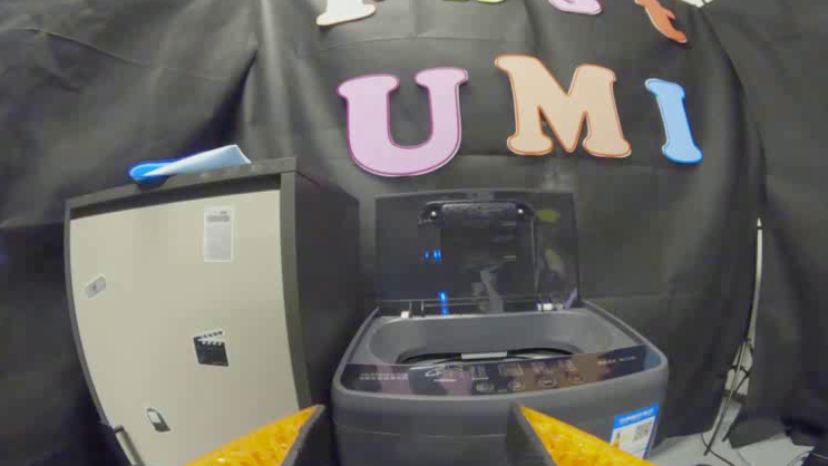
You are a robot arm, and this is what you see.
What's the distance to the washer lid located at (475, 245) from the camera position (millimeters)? 592mm
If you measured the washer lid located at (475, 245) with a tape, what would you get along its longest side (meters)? 0.338m
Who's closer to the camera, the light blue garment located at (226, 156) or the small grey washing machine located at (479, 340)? the light blue garment
